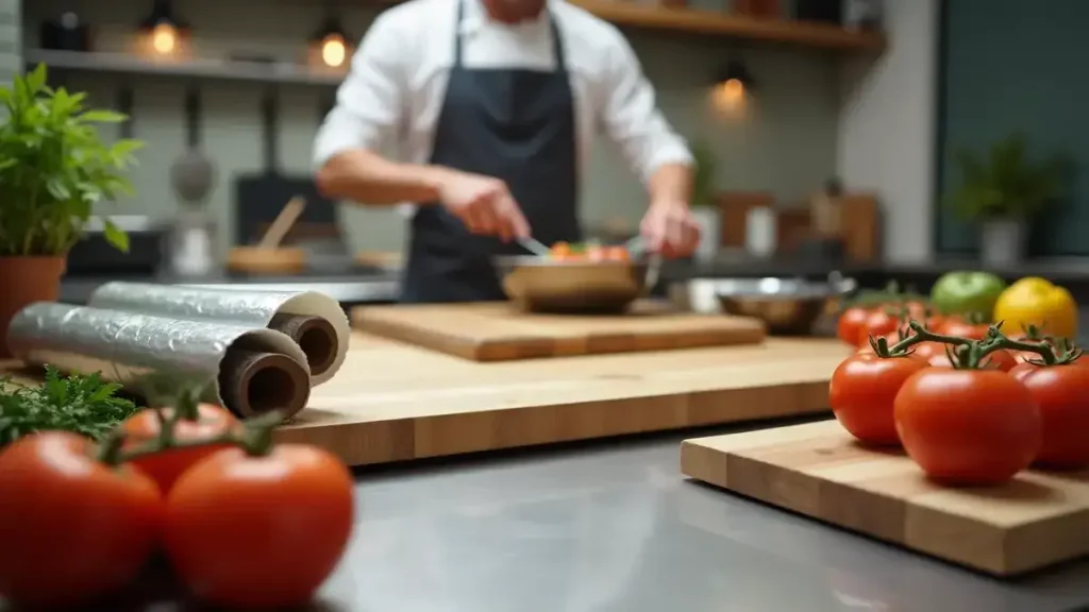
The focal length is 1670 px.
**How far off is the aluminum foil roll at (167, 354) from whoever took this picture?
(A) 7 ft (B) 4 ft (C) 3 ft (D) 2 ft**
B

